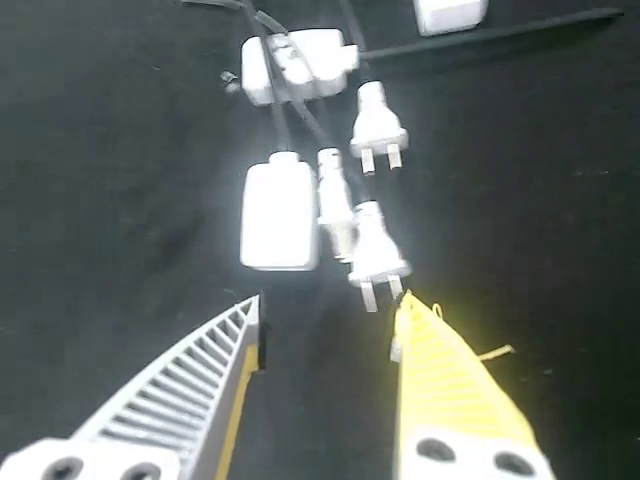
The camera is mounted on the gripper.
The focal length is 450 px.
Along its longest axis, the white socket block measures 0.054 m.
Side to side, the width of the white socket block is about 0.034 m.
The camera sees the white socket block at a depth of 0.200 m.
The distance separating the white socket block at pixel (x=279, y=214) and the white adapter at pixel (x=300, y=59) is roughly 0.079 m.
